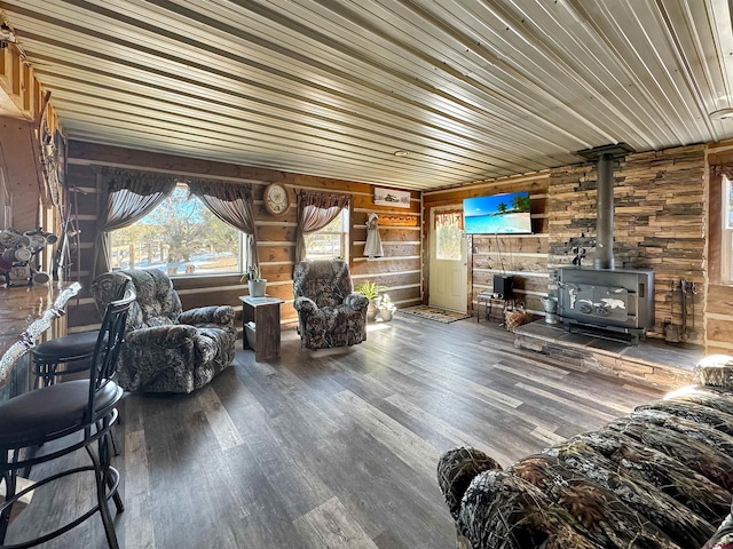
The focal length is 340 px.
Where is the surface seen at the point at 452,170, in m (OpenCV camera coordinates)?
(1.31, -1.57, 5.07)

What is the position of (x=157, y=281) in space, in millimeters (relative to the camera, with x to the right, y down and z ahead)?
(-2194, 78, 3521)

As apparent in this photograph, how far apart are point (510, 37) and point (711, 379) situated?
7.70ft

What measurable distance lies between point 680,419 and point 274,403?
8.50 feet

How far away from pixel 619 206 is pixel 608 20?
129 inches

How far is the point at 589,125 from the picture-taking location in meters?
3.16

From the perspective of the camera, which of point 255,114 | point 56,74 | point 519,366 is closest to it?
point 56,74

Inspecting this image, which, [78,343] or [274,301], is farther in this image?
[274,301]

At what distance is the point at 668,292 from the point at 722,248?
66 centimetres

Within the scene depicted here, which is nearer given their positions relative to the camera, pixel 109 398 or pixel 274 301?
pixel 109 398

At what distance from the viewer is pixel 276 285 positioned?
5.03 meters

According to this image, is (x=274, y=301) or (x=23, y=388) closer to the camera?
(x=23, y=388)

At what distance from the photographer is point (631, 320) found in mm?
3699

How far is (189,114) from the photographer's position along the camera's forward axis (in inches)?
114

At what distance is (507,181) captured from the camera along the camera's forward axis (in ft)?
18.1

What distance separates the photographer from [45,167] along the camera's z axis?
2451mm

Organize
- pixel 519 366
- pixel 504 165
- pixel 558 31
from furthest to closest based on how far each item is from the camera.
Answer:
pixel 504 165
pixel 519 366
pixel 558 31

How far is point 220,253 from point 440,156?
126 inches

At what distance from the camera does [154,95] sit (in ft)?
8.35

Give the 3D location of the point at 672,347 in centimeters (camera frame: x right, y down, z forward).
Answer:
(338, 80, 370)

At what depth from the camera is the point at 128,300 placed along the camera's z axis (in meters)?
1.50

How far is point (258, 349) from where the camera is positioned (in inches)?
148

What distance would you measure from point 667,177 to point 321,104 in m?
4.04
